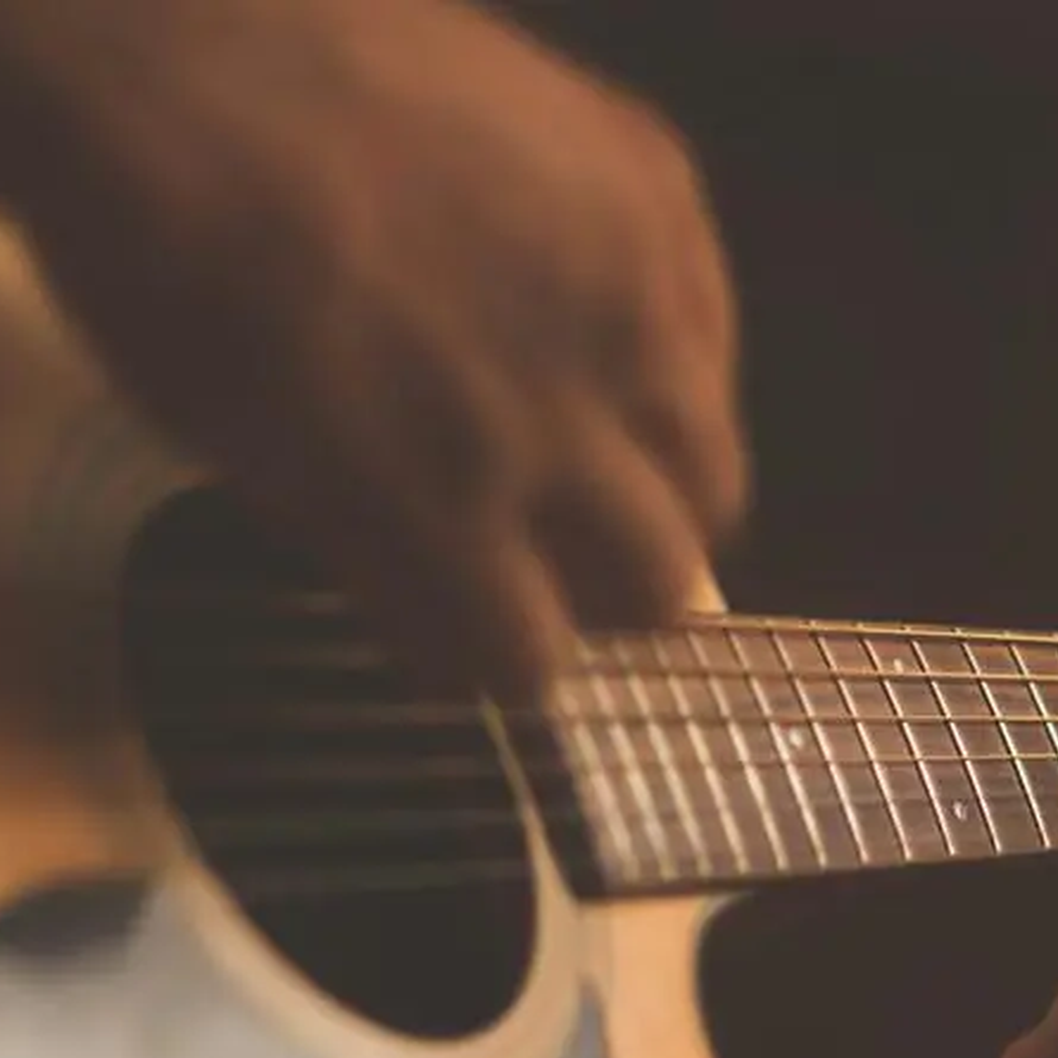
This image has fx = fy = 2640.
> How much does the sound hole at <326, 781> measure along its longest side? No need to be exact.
11 cm
